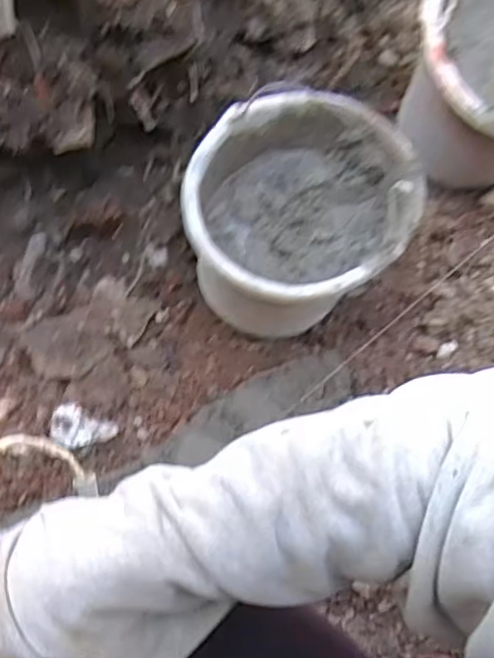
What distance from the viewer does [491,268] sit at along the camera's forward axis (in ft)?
3.190

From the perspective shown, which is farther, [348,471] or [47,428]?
[47,428]

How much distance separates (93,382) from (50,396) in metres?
0.060

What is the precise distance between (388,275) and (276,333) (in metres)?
0.218

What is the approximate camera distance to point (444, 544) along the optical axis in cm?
26.0

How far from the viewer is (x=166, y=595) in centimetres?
26.9

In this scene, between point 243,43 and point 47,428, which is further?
point 243,43

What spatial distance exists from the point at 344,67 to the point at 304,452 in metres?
0.932

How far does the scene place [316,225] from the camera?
32.61 inches

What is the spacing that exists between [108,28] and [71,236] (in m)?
0.268

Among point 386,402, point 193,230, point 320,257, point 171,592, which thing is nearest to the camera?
point 171,592

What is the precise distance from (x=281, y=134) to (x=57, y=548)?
678 mm

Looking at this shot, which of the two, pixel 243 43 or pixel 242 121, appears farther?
pixel 243 43

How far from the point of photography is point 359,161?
85.4 cm

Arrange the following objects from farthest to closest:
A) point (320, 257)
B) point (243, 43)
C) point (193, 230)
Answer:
point (243, 43) > point (320, 257) > point (193, 230)

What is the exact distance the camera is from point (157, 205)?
2.982 feet

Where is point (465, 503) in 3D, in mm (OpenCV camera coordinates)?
(88, 72, 257)

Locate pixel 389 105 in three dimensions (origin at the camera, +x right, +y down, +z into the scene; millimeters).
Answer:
(218, -338, 1110)

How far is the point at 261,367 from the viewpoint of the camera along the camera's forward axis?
86.5 cm

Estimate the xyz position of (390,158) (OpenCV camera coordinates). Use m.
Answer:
(0.166, -0.193, 0.828)

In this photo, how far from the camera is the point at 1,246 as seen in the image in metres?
0.840

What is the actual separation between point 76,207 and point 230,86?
0.818 ft

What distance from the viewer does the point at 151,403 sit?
82.8 centimetres
